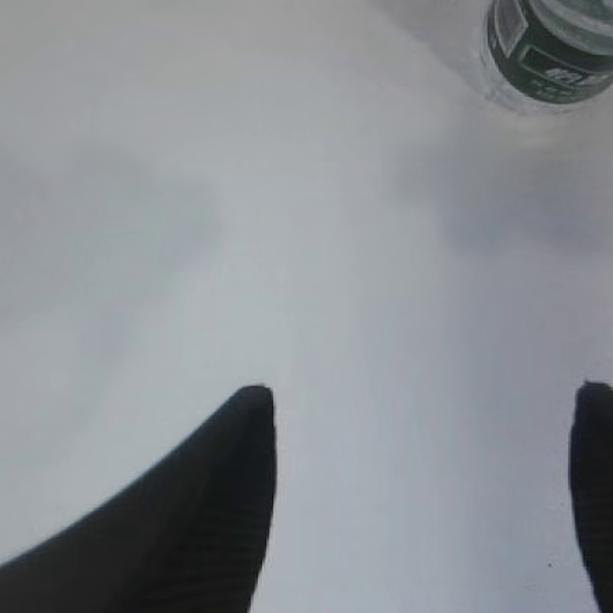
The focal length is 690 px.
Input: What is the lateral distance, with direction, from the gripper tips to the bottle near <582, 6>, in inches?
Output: right by 1.8 in
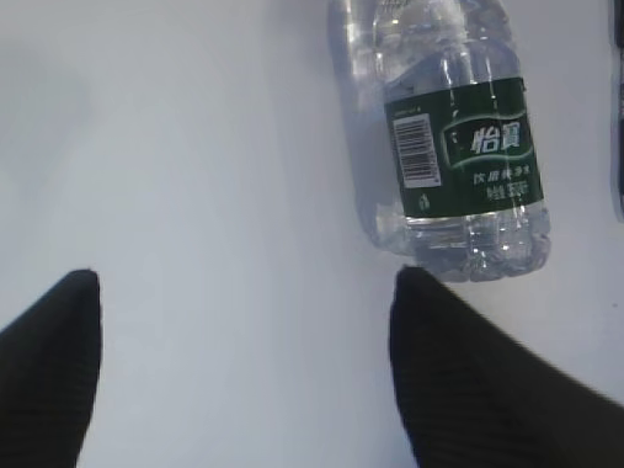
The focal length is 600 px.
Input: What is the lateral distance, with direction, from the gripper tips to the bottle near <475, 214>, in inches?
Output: right by 3.8 in
